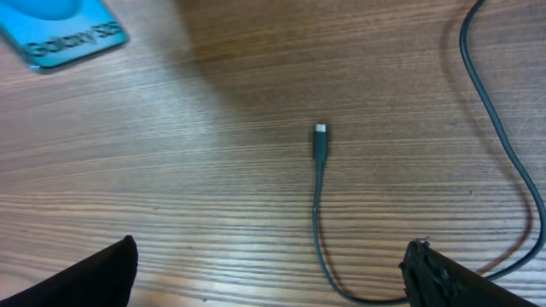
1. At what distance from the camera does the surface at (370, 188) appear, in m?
0.23 m
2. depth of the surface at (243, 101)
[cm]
24 cm
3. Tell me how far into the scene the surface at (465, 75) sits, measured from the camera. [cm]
20 cm
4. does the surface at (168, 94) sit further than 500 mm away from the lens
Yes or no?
No
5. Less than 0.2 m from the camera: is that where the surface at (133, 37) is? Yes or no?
No
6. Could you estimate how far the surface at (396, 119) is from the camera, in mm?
212 mm
